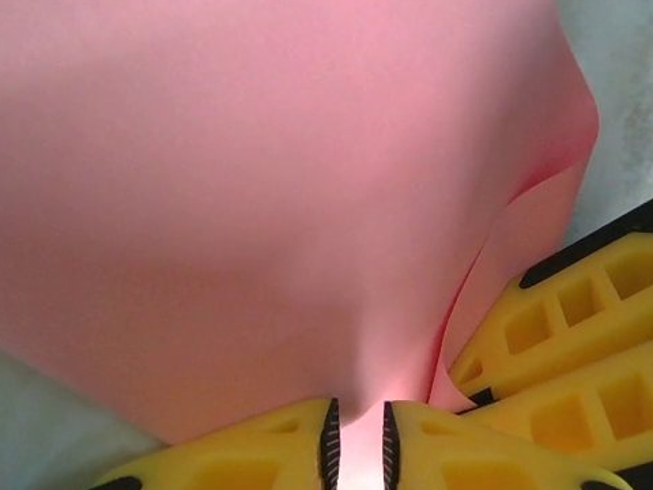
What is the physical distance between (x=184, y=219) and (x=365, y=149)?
0.097ft

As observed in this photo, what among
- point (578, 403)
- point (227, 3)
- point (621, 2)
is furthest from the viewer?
point (621, 2)

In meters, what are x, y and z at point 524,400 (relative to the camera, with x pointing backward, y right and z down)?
(-0.094, 0.035, 0.028)

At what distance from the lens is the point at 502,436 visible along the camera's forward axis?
0.075m

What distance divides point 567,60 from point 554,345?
59mm

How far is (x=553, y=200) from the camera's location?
0.391ft

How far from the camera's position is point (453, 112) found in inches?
3.56

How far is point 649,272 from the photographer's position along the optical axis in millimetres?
99

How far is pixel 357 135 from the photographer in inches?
3.10

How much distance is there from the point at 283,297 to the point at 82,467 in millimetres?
33

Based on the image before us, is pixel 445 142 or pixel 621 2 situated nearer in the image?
pixel 445 142

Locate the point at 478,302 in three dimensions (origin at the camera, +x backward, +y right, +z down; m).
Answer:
(-0.112, 0.032, 0.012)

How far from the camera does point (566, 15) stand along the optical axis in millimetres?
103

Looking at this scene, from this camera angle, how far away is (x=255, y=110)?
0.221 feet

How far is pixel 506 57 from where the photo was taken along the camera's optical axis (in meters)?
0.095

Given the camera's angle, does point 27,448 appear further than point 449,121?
No

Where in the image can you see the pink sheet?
(244, 143)
